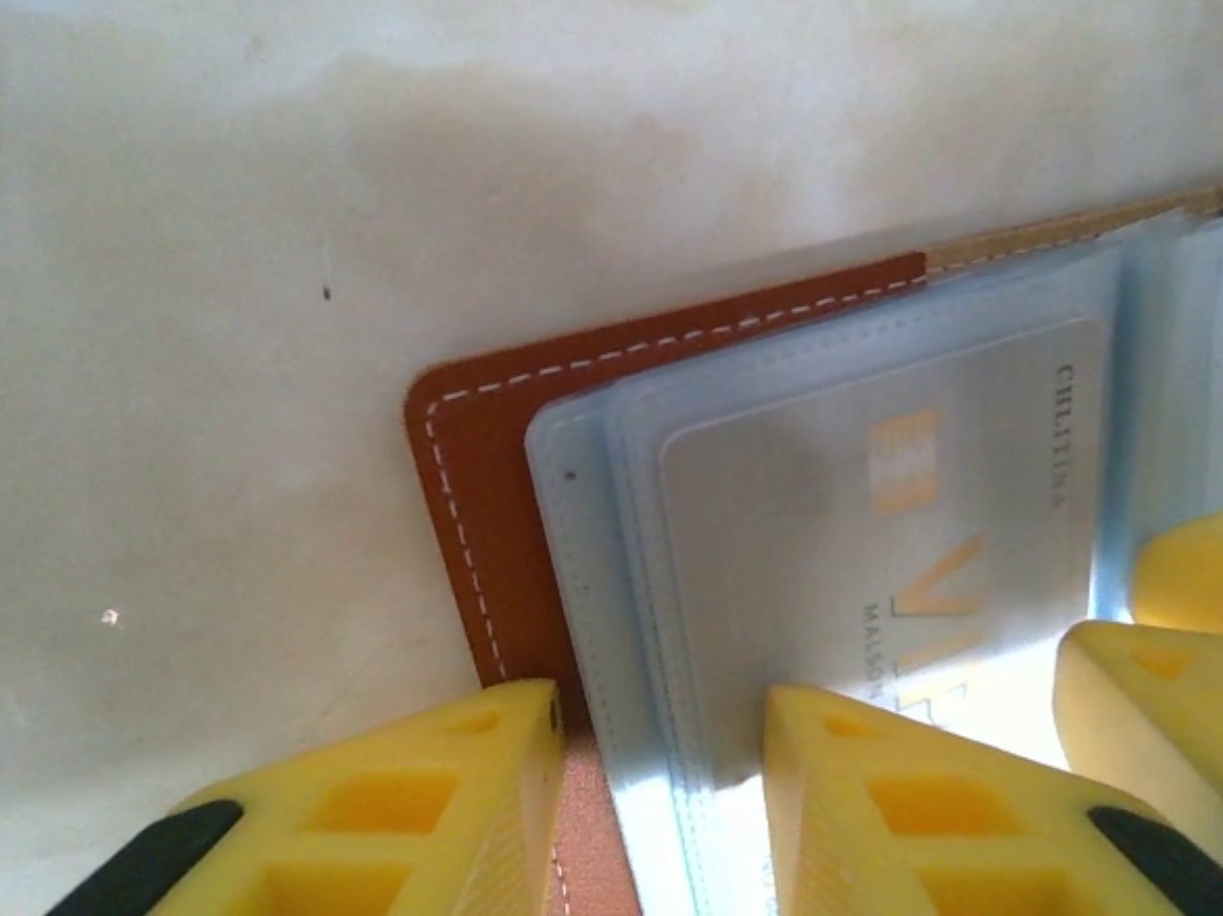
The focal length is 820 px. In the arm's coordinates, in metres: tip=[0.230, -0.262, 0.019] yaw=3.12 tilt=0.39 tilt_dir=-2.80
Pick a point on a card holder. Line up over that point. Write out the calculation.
Card holder: at (470, 478)
Going straight down, the gripper lands at: (661, 721)
Gap right in the image ≈ -0.019 m
Gap up in the image ≈ 0.031 m
Image right, in the arm's axes = (cos(yaw), sin(yaw)) = (cos(3.12), sin(3.12)) = (-1.000, 0.022)
Image up, in the arm's axes = (-sin(yaw), cos(yaw)) = (-0.022, -1.000)
Move = gap right * image right + gap up * image up = -0.019 * (-1.000, 0.022) + 0.031 * (-0.022, -1.000) = (0.018, -0.031) m
Target = tip + move = (0.230, -0.262) + (0.018, -0.031) = (0.248, -0.293) m
Length of the move = sqrt(0.018^2 + (-0.031)^2) = 0.036 m
Lined up to begin with (within 0.02 m)? 0.036 >= 0.02, so no
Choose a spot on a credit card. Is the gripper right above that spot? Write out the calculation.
Credit card: at (835, 541)
Going straight down, the gripper lands at: (661, 721)
Gap right in the image ≈ 0.020 m
Gap up in the image ≈ 0.021 m
Image right, in the arm's axes = (cos(yaw), sin(yaw)) = (cos(3.12), sin(3.12)) = (-1.000, 0.022)
Image up, in the arm's axes = (-sin(yaw), cos(yaw)) = (-0.022, -1.000)
Move = gap right * image right + gap up * image up = 0.020 * (-1.000, 0.022) + 0.021 * (-0.022, -1.000) = (-0.020, -0.021) m
Target = tip + move = (0.230, -0.262) + (-0.020, -0.021) = (0.210, -0.283) m
Length of the move = sqrt((-0.020)^2 + (-0.021)^2) = 0.029 m
Lined up (within 0.02 m)? 0.029 >= 0.02, so no
